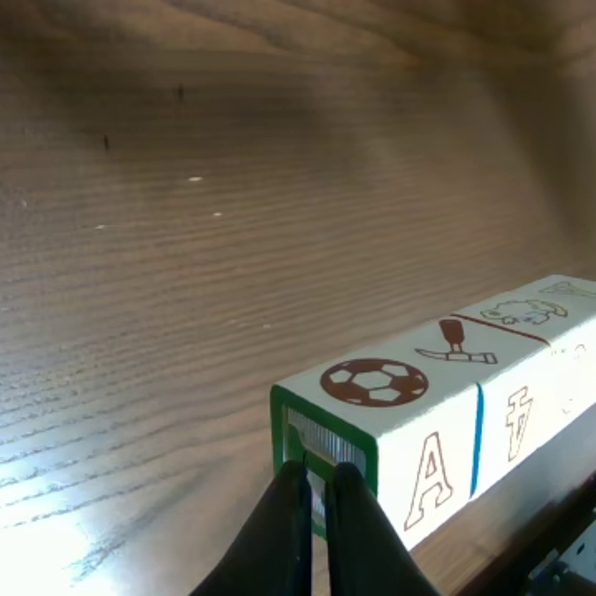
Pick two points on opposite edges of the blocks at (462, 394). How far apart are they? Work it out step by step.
Actual size ≈ 3.9 cm
Opposite edges: (433, 320), (497, 480)
Apparent size = √((497 - 433)² + (480 - 320)²) = 172 px
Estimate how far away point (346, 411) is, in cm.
9.6
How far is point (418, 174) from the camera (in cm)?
31.6
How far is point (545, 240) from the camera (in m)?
0.421
